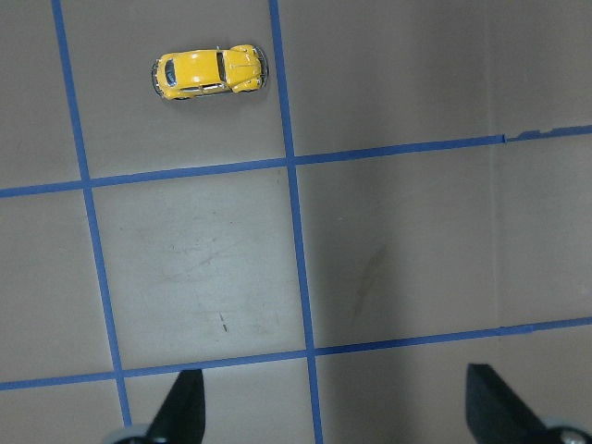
Q1. i need the depth for the surface at (432, 231)
(A) 52.2 centimeters
(B) 26.6 centimeters
(C) 13.6 centimeters
A1. A

Q2. Tell me the distance between the camera and the surface at (298, 419).
(A) 55.3 centimeters
(B) 86.5 centimeters
A2. A

Q3. How far is the surface at (566, 414) from the surface at (432, 231)?
(A) 31.0 centimeters
(B) 57.7 centimeters
(C) 107.3 centimeters
A3. A

Q4. In this picture, how far from the camera is the surface at (566, 414)?
(A) 21.0 centimeters
(B) 56.2 centimeters
(C) 34.3 centimeters
A4. B

Q5. If you measured straight from the surface at (568, 18) to the surface at (486, 301) with a ruler, what would you get?
(A) 34.4 centimeters
(B) 18.4 centimeters
A5. A

Q6. Any idea how far the surface at (201, 404) is from the surface at (472, 39)?
(A) 119.4 centimeters
(B) 49.8 centimeters
(C) 77.2 centimeters
A6. B

